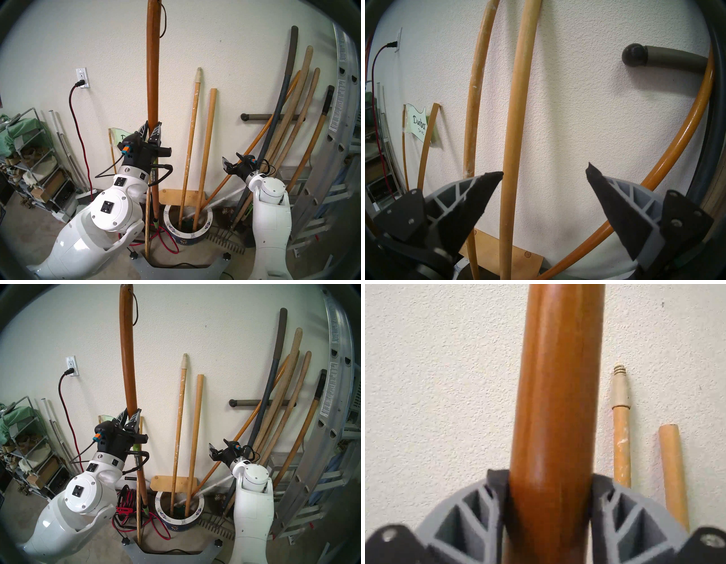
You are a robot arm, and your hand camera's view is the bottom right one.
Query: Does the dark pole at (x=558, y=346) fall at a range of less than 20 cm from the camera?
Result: Yep
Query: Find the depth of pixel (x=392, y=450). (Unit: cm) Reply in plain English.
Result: From where the picture was taken, pixel (x=392, y=450) is about 44.1 cm away.
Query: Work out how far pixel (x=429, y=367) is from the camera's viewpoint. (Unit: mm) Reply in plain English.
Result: Pixel (x=429, y=367) sits 454 mm from the camera.
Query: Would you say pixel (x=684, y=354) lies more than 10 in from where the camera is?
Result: Yep
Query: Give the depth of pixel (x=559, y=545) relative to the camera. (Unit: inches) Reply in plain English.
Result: From where the picture was taken, pixel (x=559, y=545) is about 4.6 in away.
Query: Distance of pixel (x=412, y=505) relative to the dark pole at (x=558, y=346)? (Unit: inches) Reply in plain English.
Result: Between the dark pole at (x=558, y=346) and pixel (x=412, y=505), the distance is 16.3 in.
